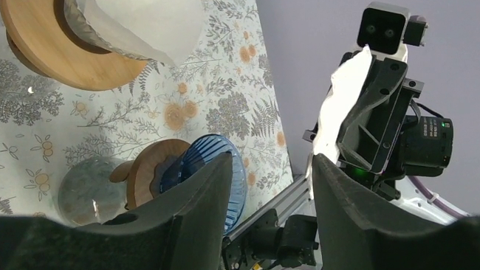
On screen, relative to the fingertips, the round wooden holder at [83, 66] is higher.
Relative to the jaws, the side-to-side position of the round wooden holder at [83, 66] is 153 mm left.
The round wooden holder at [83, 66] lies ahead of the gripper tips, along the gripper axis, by 112 mm.
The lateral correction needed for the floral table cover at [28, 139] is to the left.
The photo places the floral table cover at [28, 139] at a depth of 335 mm.
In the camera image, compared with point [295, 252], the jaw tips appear higher.
